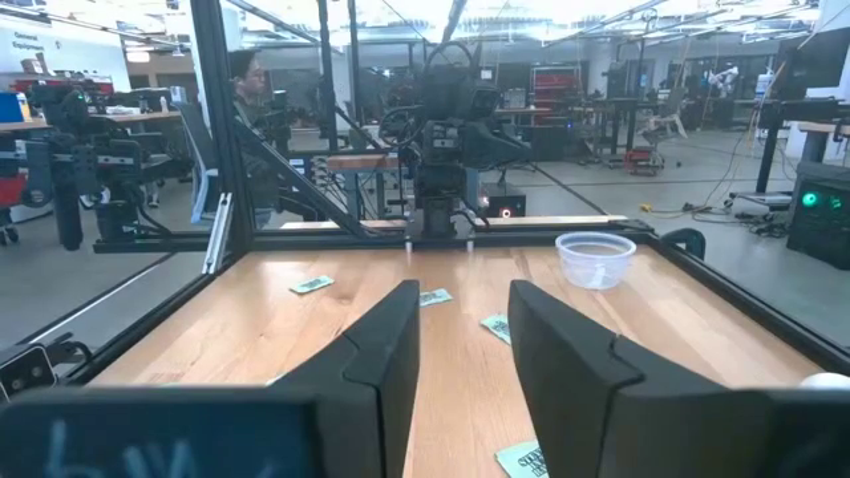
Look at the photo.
(1) How far sideways must you move the gripper to be aligned with the packets at <496, 327>, in m? Round it. Return JSON. Count left as positive.
Solution: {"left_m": -0.07}
(2) What vertical offset, in the gripper frame, lies between the packets at <496, 327> and the gripper's approach axis, in m? Round it. Return JSON. Use signs: + is down.
Solution: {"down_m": 0.22}
(3) Along the approach vector, what's the offset from the TCP to the packets at <496, 327>, in m? Round it. Return JSON.
Solution: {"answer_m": 0.34}
